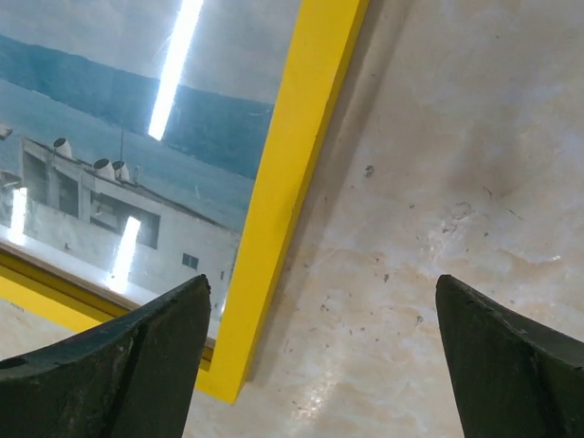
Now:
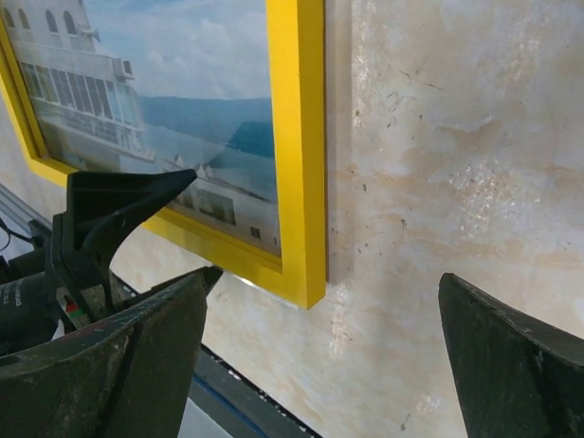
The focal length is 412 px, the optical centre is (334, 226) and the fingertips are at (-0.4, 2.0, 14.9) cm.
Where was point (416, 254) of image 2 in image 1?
[420, 348]
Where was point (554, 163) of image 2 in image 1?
out of view
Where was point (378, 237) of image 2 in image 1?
[381, 325]
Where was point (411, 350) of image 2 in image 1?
[374, 425]
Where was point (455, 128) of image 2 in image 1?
[518, 255]
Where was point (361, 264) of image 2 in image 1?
[347, 345]
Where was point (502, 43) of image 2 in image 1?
out of view
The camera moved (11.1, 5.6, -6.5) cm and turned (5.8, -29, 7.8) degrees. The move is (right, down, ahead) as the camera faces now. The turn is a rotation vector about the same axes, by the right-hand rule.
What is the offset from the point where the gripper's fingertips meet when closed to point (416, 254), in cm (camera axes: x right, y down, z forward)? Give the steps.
Same point in image 1: (420, 348)
Lens distortion: small
Corrected for the turn = (420, 348) rotated by (-5.8, 29, -7.8) degrees = (728, 407)
Parallax in x = 728 - 416 = 312 px
Pixels from centre = 728 - 334 = 394 px
Depth = (focal length * move right - pixels from centre * move ahead) / parallax = (412 * 11.1 - 394 * (-6.5)) / 312 = (4573.2 - (-2561)) / 312 = 7134.2 / 312 = 22.9 cm
Right of the camera = (x - centre x) * depth / focal length = (416 - 334) * 22.9 / 412 = 4.6 cm
Down from the camera = (y - centre y) * depth / focal length = (254 - 226) * 22.9 / 412 = 1.6 cm
Offset = (right, down, depth) - fingertips = (4.6, 1.6, 22.9) - (-0.4, 2.0, 14.9) = (5.0, -0.4, 8.0) cm
Is that point where the fingertips would close? no
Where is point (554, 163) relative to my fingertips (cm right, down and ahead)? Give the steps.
Same point in image 1: out of view, so can't triangulate
Depth by eye ≈ 16.7 cm
Right of the camera = (x - centre x) * depth / focal length = (554 - 334) * 16.7 / 412 = 8.9 cm
Down from the camera = (y - centre y) * depth / focal length = (163 - 226) * 16.7 / 412 = -2.6 cm
Offset = (right, down, depth) - fingertips = (8.9, -2.6, 16.7) - (-0.4, 2.0, 14.9) = (9.3, -4.6, 1.8) cm
Is that point where the fingertips would close? no
